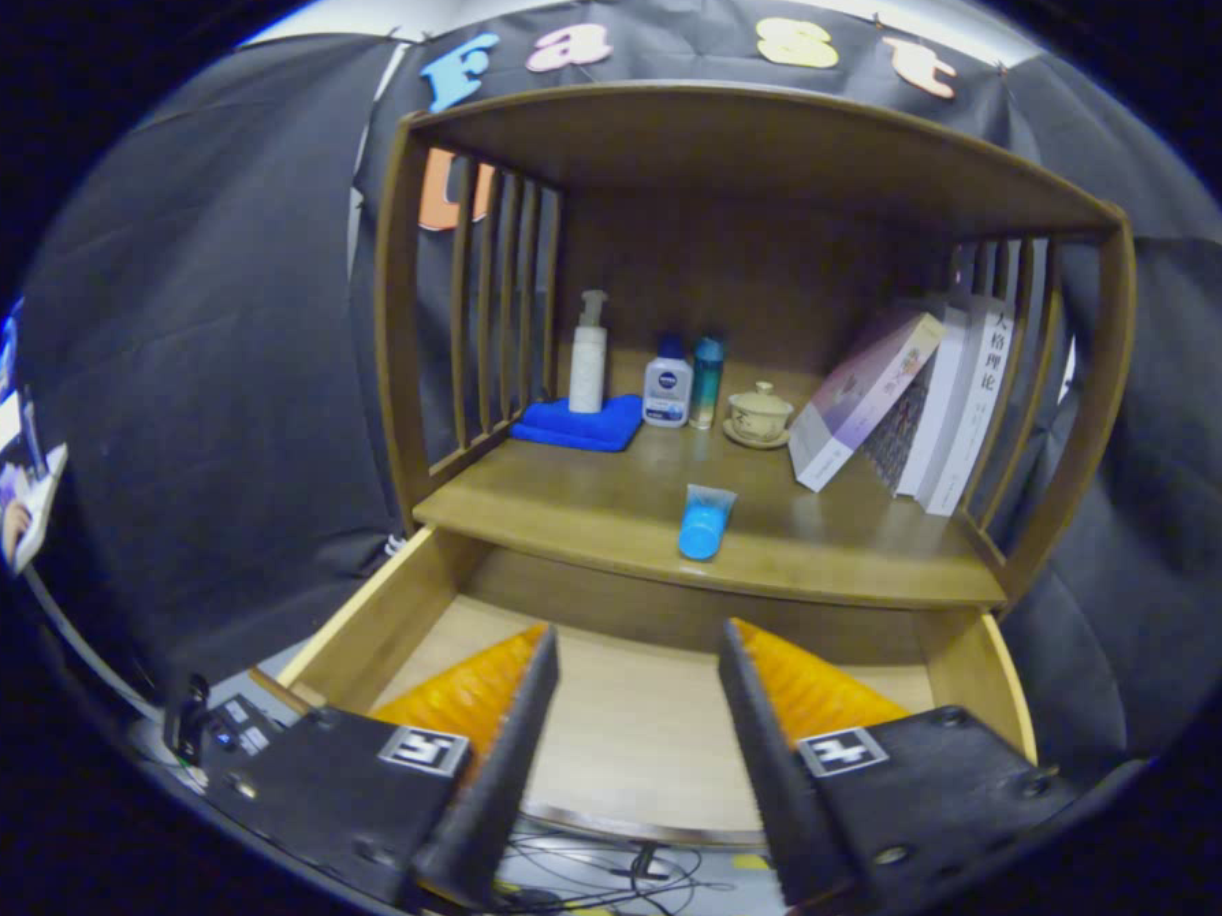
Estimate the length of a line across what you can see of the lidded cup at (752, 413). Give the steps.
Actual size ≈ 8.2 cm
Edges: (726, 409), (792, 420)
Size in pixels = √((792 - 726)² + (420 - 409)²) = 67 px
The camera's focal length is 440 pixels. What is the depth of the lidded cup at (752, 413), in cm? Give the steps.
Distance = focal length × actual size / size in pixels = 440 × 8.2 / 67 = 53.9 cm
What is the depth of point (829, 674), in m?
0.10
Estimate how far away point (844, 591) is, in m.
0.28
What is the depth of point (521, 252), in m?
0.46
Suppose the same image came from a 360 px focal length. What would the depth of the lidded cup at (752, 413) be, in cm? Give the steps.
Distance = focal length × actual size / size in pixels = 360 × 8.2 / 67 = 44.1 cm
